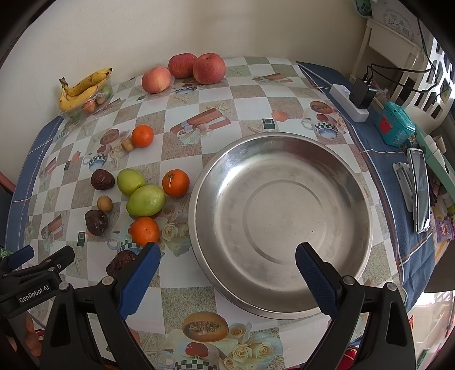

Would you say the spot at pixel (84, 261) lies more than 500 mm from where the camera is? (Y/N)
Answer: N
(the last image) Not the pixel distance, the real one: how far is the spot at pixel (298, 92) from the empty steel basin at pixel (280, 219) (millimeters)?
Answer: 278 mm
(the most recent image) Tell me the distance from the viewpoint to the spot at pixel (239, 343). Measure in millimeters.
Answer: 142 mm
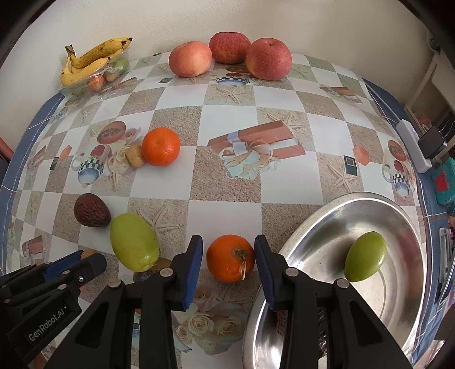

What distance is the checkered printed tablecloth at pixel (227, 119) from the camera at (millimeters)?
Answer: 187 mm
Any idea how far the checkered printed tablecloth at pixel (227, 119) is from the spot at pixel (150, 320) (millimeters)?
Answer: 195 mm
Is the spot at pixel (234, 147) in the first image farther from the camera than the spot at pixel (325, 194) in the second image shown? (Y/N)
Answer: Y
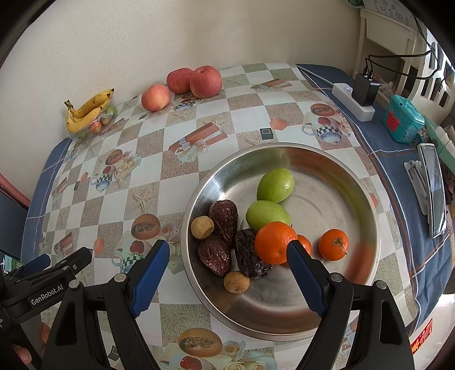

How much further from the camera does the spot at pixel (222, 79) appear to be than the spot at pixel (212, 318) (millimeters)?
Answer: 224 mm
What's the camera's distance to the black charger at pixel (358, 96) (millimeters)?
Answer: 236 mm
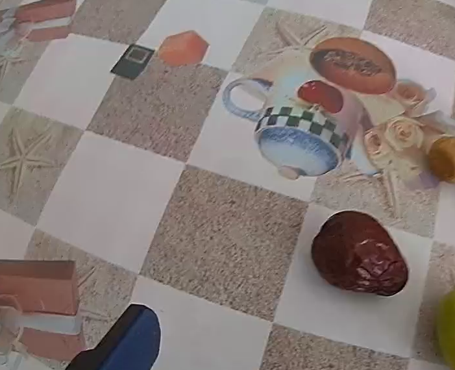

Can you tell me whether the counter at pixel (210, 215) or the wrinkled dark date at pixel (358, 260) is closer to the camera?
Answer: the wrinkled dark date
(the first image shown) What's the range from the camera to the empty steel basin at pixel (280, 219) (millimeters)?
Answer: 209 mm
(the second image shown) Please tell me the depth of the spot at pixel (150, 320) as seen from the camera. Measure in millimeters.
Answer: 47 mm
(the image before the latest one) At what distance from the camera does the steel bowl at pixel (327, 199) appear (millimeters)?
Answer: 201 mm
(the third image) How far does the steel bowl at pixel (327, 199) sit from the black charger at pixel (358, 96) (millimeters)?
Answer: 249 mm
